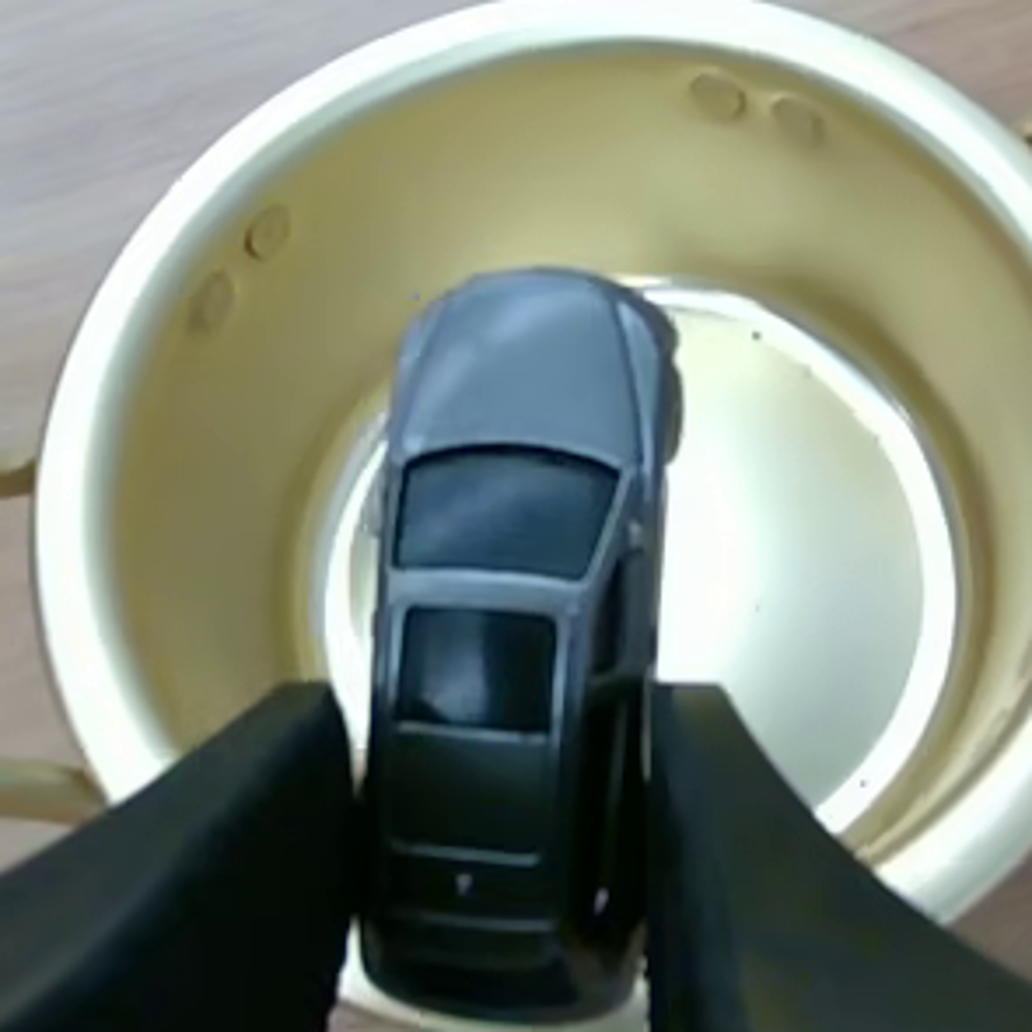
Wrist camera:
What's the grasp width for the small grey toy car, in millimetres?
23
How long is the small grey toy car, measured along its longest visible side, in millimetres?
63
